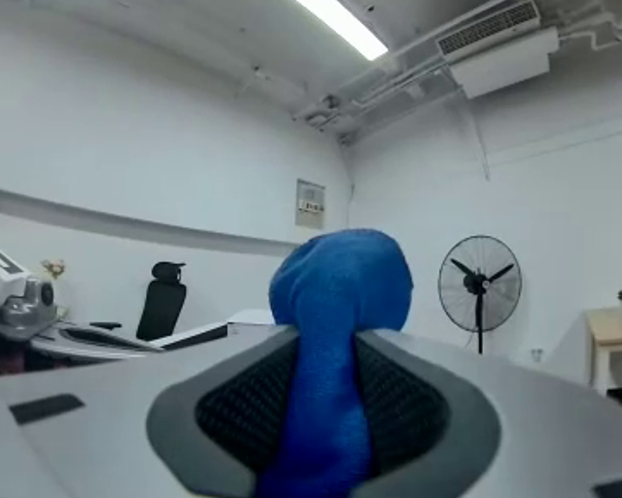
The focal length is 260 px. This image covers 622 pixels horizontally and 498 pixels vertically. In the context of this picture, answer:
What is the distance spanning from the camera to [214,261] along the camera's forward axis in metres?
2.434

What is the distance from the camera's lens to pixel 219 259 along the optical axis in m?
2.465

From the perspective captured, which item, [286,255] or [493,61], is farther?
[286,255]

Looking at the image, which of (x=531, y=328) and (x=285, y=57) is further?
(x=285, y=57)

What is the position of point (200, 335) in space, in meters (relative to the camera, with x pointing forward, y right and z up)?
(0.585, -0.253, -0.204)

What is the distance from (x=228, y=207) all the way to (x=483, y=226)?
241.5 centimetres

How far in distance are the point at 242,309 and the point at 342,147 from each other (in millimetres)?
2487

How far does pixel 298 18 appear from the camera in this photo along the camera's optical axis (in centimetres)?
177.5

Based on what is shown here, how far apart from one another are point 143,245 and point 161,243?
146mm

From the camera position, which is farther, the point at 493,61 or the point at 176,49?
the point at 176,49

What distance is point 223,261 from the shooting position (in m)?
2.485

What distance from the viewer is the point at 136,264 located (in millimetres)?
1981

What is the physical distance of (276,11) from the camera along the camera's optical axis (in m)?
1.707

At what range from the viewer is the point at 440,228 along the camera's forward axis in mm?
2469

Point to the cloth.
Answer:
(331, 361)

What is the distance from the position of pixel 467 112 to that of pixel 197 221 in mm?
2898

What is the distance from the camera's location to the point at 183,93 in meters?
2.058

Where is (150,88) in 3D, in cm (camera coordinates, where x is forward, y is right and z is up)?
(185.9, -147.5, 136.8)
